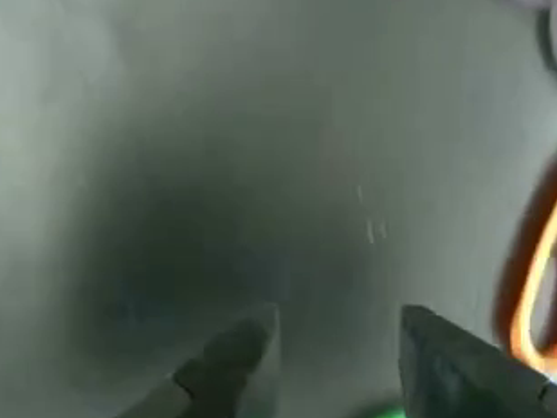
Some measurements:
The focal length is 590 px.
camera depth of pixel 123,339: 117 mm.
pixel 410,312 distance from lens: 102 mm.
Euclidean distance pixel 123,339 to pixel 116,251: 18 mm.
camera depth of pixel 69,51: 110 mm.
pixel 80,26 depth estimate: 111 mm.
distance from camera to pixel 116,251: 115 mm.
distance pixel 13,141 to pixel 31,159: 5 mm.
